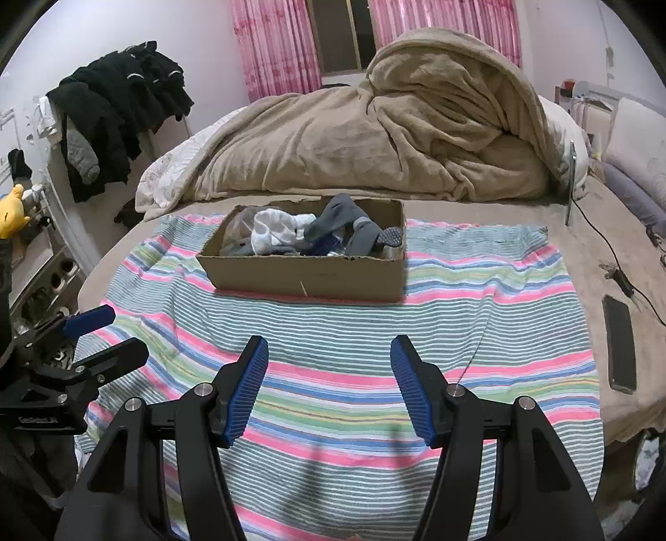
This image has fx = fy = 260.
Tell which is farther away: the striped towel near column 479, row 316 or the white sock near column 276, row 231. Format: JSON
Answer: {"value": "white sock"}
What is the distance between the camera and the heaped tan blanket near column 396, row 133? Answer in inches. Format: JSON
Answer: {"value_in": 18}
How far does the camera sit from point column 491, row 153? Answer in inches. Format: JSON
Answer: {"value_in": 17}
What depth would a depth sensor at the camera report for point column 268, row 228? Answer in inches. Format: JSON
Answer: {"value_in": 11}
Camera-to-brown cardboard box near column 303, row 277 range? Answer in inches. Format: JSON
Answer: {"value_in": 11}
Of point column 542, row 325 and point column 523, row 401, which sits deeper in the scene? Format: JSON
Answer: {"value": "point column 542, row 325"}
